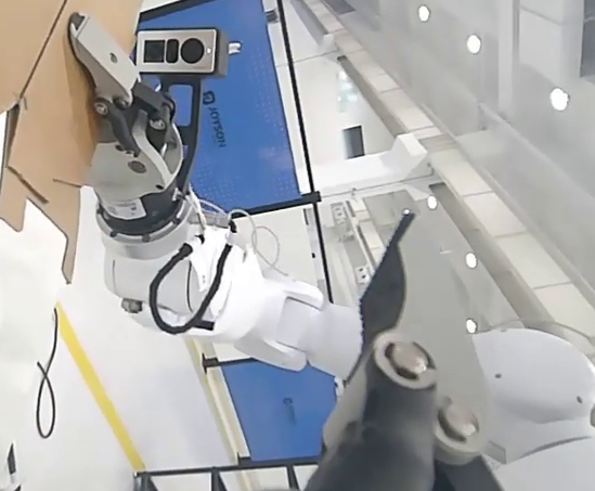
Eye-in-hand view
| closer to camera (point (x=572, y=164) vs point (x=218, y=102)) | point (x=218, y=102) |
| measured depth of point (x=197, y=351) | 3.98 metres |
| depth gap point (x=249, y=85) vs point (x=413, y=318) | 2.98 metres |
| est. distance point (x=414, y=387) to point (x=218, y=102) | 3.19 metres |
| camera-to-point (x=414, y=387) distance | 0.09 metres |
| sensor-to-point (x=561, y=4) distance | 4.61 metres |
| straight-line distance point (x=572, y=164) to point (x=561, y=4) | 1.31 metres |
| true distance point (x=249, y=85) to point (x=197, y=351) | 2.03 metres |
